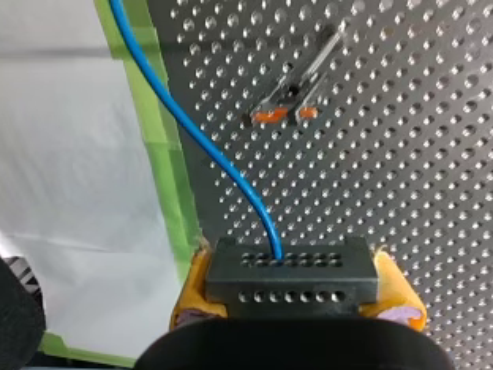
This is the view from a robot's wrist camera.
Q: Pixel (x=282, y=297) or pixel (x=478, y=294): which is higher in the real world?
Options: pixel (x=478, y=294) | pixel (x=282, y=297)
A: pixel (x=282, y=297)
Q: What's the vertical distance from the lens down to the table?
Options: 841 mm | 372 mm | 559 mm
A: 372 mm
